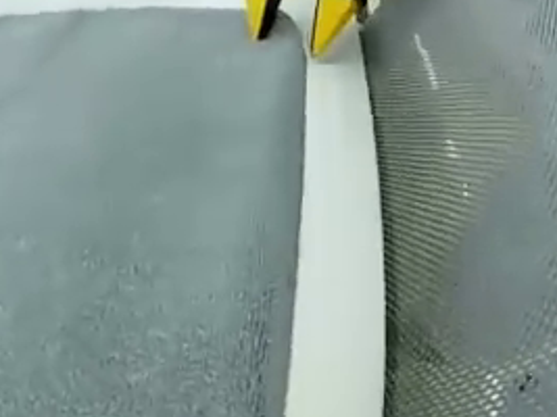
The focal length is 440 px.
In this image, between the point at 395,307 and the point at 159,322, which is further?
the point at 395,307

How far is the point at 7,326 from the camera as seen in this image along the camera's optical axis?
0.130m

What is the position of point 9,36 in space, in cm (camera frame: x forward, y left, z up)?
(27.8, 19.8, 14.4)

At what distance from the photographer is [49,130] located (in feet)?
0.663

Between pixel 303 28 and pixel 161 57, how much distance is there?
11.7cm

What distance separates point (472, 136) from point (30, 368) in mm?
198

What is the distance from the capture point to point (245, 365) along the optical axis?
0.137m

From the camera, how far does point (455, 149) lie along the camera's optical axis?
18.8 centimetres

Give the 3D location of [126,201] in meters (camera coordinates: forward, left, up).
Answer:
(0.177, 0.063, 0.004)

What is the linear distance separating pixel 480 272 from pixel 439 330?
26mm

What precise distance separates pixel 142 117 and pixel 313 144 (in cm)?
8.7

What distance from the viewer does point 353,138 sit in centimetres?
22.8

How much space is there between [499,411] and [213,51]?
0.826 ft

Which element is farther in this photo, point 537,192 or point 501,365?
point 537,192

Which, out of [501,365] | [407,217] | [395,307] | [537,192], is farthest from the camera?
[407,217]

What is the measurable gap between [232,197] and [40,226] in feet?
0.266

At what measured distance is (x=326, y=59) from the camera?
28.7cm

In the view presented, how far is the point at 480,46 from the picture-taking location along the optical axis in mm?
198

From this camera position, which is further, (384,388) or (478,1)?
(478,1)

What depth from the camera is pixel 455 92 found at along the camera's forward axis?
8.04 inches

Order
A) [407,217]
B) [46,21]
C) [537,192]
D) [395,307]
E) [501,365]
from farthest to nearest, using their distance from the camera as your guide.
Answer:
[46,21] → [407,217] → [395,307] → [537,192] → [501,365]

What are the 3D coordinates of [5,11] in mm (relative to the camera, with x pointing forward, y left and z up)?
(322, 238, 195)

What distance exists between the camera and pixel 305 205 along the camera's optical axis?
0.625 feet
